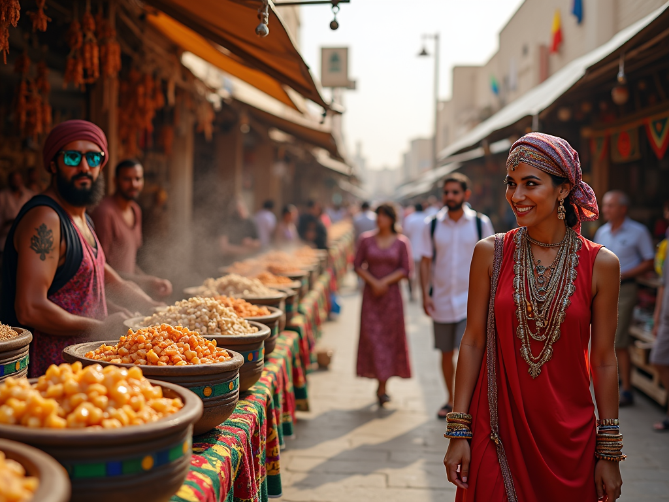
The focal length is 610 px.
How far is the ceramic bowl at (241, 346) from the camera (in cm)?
270.1
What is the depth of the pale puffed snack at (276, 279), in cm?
520.3
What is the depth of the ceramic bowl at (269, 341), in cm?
337.1
